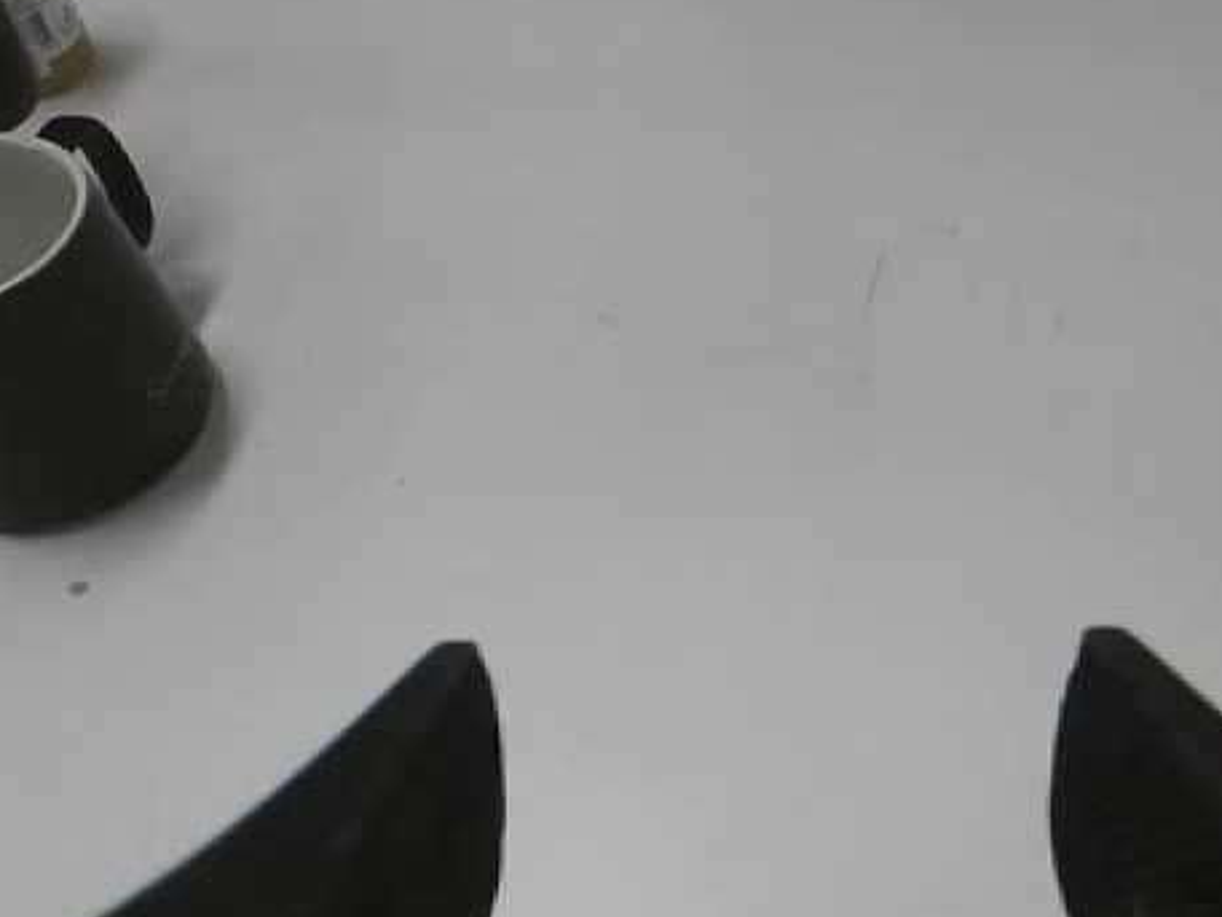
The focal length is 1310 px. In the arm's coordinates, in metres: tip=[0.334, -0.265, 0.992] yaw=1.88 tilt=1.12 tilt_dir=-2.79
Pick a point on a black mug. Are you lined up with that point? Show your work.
Black mug: at (73, 382)
Where the gripper would land, going straight down: below the picture
Error right in the picture ~ -0.209 m
Error up in the picture ~ 0.205 m
Picture right, in the arm's axes = (cos(yaw), sin(yaw)) = (cos(1.88), sin(1.88)) = (-0.304, 0.953)
Picture up, in the arm's axes = (-sin(yaw), cos(yaw)) = (-0.953, -0.304)
Move = error right * picture right + error up * picture up = -0.209 * (-0.304, 0.953) + 0.205 * (-0.953, -0.304) = (-0.132, -0.261) m
Target = tip + move = (0.334, -0.265) + (-0.132, -0.261) = (0.202, -0.526) m
Length of the move = sqrt((-0.132)**2 + (-0.261)**2) = 0.292 m
Lined up (within 0.02 m)? 0.292 >= 0.02, so no
